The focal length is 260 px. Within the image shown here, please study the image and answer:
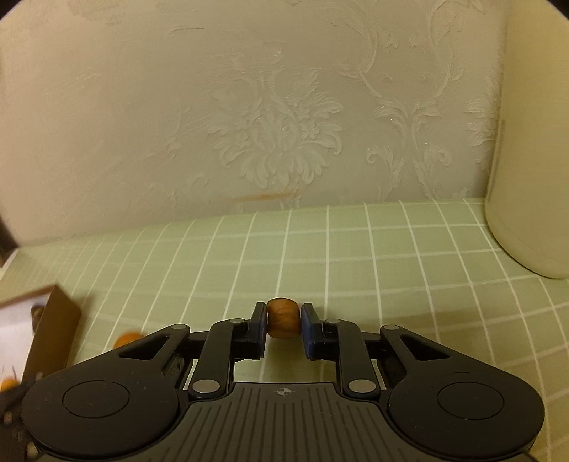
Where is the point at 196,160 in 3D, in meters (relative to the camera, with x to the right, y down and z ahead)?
(-0.093, -0.089, 0.267)

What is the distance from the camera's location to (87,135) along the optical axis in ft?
0.83

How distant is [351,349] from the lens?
0.08 metres

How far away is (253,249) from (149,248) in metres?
0.13

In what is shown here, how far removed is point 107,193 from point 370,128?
34.1cm

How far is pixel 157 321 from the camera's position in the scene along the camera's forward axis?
19.1cm

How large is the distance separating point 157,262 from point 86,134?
204mm

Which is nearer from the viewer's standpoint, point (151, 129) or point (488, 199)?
point (488, 199)

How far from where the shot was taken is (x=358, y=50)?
0.17m

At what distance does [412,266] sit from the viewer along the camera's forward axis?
0.18m

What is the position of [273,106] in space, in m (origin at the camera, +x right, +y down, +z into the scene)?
(-0.009, -0.125, 0.220)

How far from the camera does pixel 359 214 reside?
9.45 inches

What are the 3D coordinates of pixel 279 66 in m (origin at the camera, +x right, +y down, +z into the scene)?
(-0.003, -0.153, 0.194)

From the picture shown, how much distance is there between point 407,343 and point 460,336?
0.09 metres

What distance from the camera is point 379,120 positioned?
212 mm

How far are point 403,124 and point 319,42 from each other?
10.5cm

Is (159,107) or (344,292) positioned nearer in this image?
(344,292)

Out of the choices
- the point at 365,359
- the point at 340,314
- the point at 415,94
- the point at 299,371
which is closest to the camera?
the point at 365,359

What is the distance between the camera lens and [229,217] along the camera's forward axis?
277 mm

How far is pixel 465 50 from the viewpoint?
145 millimetres

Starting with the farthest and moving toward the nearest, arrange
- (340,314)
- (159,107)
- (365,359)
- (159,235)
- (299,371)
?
(159,235) → (159,107) → (340,314) → (299,371) → (365,359)

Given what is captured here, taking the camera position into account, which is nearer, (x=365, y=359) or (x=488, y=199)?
(x=365, y=359)

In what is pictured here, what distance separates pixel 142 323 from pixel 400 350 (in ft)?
0.65
